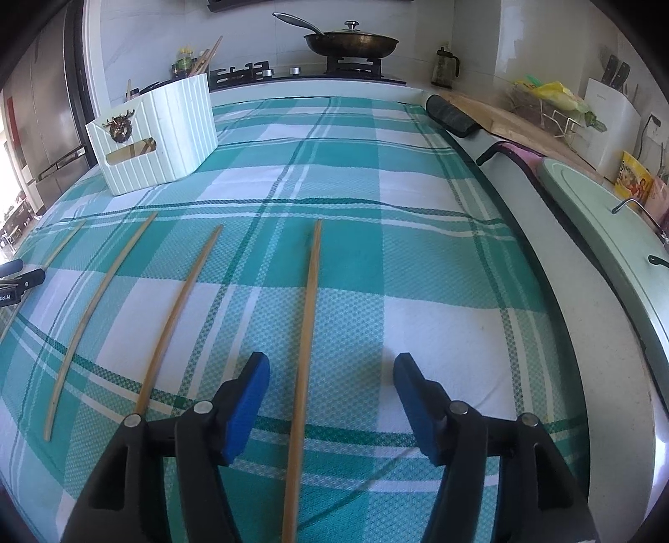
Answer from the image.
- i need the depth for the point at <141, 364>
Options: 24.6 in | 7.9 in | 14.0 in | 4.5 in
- 4.5 in
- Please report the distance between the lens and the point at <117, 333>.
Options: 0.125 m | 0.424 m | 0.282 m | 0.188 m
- 0.125 m
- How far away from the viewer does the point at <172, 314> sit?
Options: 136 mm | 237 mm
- 136 mm
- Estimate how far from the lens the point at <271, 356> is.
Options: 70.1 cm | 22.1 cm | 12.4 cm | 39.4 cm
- 12.4 cm
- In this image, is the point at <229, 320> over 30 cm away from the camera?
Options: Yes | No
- No
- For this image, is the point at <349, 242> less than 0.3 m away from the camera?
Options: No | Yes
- Yes
